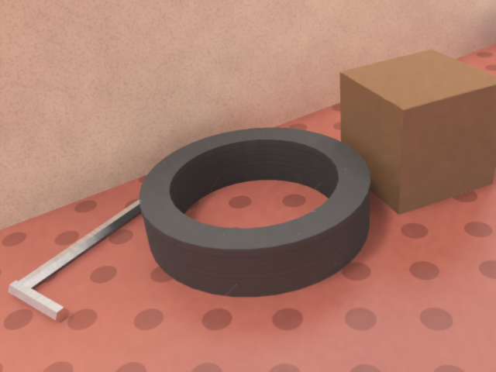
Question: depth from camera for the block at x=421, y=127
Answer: Approximately 24.6 centimetres

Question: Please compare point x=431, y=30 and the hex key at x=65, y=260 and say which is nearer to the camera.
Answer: The hex key at x=65, y=260

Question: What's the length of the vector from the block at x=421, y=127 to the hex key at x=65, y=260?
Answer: Approximately 16.5 centimetres

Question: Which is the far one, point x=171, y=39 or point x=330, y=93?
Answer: Point x=330, y=93

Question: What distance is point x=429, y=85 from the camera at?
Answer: Approximately 25.6 centimetres

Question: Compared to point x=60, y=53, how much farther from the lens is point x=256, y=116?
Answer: Approximately 7.7 centimetres

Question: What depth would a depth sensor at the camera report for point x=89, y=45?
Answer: Approximately 27.5 centimetres

